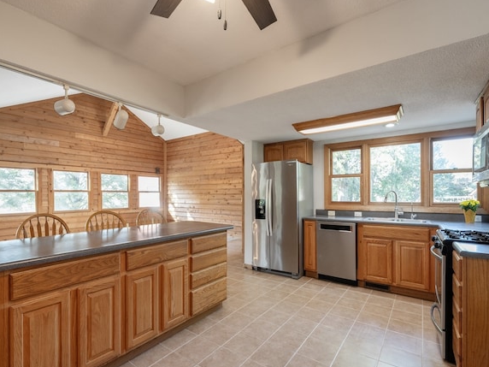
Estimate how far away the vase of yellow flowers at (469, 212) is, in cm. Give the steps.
Endpoints: (469, 199), (469, 223)
True size ≈ 28.2 cm
Size in pixels = 223 − 199 = 24 px
Focal length ≈ 250 px
Distance from the camera = focal length × true size / size in pixels = 250 × 28.2 / 24 = 293.8 cm
